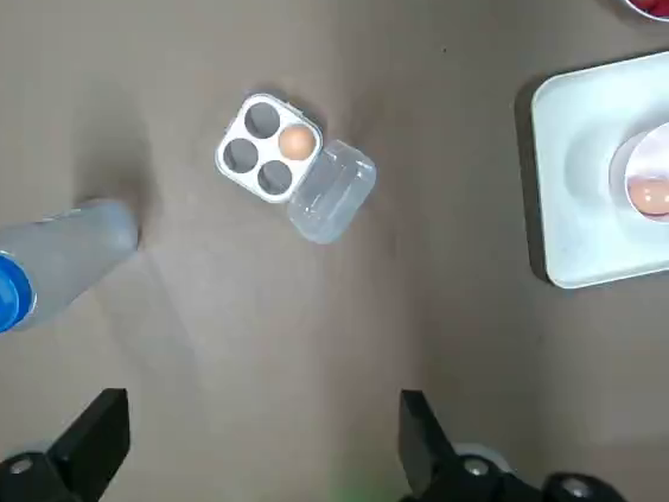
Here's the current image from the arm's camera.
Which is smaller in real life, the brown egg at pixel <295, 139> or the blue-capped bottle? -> The brown egg.
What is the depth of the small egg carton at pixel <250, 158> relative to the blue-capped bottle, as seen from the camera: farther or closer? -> Farther.
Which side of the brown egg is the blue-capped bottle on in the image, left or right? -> Left.
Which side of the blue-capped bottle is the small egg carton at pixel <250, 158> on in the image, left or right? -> Right.
